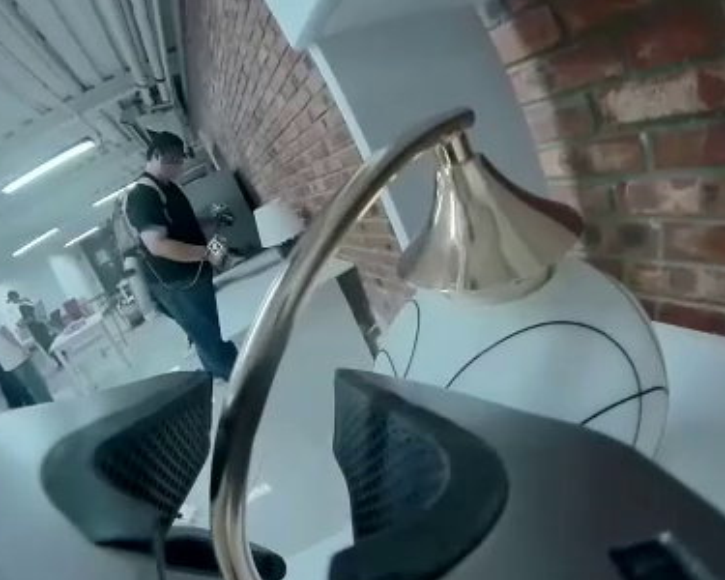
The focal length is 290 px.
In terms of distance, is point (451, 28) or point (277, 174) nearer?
point (451, 28)

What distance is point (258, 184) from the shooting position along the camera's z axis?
6.174 ft

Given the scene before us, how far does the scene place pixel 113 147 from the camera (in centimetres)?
236.6

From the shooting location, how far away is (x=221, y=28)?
87.1 centimetres

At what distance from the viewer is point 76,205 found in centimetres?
231.0

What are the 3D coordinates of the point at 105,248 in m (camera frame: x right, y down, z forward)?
(-3.175, -0.392, 2.706)

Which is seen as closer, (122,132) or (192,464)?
(192,464)

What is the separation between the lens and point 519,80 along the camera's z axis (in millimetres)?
349

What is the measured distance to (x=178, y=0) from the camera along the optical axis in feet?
3.32

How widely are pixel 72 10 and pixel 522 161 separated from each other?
263.7 centimetres

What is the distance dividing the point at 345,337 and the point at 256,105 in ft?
3.79

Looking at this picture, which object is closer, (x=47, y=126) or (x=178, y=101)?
(x=47, y=126)

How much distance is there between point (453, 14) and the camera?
247 millimetres

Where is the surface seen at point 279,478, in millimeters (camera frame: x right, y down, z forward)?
(-347, 936, 1318)

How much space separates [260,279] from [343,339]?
23.80 inches

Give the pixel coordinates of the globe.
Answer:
[544, 362]

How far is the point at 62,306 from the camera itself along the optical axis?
8.279 feet

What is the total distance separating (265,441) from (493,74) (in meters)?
1.47
